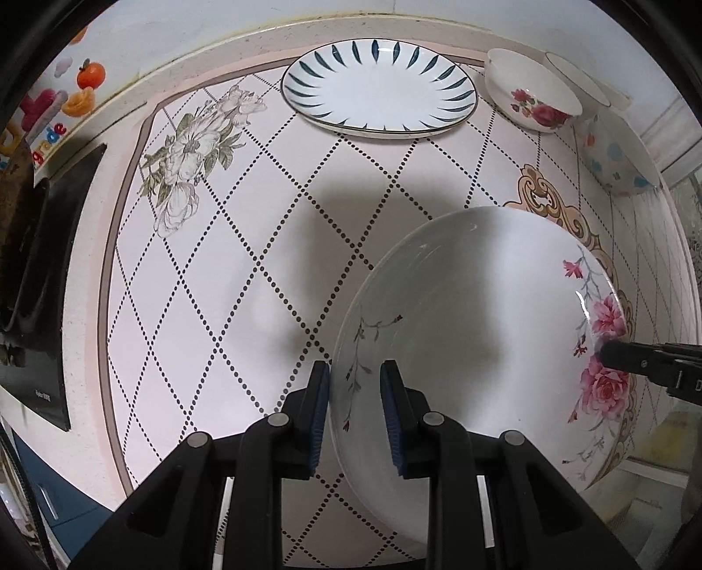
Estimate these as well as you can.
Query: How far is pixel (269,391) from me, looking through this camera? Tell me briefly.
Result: It's 163 millimetres away.
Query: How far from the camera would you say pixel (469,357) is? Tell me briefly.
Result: Maybe 155 millimetres.
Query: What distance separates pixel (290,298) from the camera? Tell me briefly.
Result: Maybe 175 millimetres.
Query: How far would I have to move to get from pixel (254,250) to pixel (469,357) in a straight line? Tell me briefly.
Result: Best guess: 163 millimetres.
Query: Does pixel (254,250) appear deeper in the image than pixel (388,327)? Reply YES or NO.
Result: YES.
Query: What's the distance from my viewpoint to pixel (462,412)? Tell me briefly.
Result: Pixel (462,412) sits about 149 millimetres away.
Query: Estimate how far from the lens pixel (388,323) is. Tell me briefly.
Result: I'd estimate 144 millimetres.
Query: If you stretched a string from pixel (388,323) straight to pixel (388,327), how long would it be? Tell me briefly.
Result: Close to 2 millimetres.
